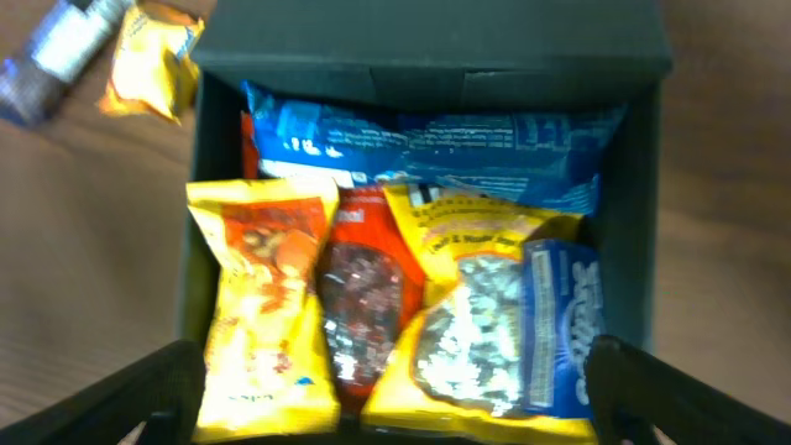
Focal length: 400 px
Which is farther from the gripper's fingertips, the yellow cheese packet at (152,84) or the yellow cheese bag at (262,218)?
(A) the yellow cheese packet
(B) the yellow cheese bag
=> (A) the yellow cheese packet
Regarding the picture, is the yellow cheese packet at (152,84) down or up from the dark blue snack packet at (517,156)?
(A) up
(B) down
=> (A) up
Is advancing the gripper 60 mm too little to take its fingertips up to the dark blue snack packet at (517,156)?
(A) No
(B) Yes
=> (B) Yes
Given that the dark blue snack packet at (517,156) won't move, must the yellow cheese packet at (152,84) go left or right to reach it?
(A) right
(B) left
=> (A) right
